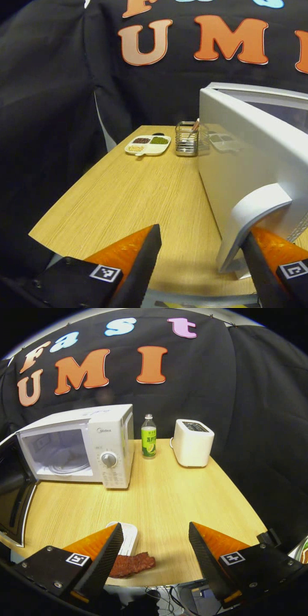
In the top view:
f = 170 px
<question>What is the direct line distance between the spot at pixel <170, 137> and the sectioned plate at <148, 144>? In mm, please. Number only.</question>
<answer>113</answer>
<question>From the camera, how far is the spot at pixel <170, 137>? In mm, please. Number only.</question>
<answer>750</answer>
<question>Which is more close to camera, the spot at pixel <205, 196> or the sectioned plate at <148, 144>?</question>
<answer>spot at pixel <205, 196></answer>
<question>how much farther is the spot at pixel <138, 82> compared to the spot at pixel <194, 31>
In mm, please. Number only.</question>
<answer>298</answer>
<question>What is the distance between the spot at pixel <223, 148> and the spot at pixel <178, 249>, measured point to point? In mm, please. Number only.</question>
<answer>234</answer>
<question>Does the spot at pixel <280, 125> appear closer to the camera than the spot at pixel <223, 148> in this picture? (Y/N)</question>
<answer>Y.</answer>
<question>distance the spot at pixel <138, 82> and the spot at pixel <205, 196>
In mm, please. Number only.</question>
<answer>861</answer>
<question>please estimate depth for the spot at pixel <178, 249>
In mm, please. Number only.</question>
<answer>279</answer>
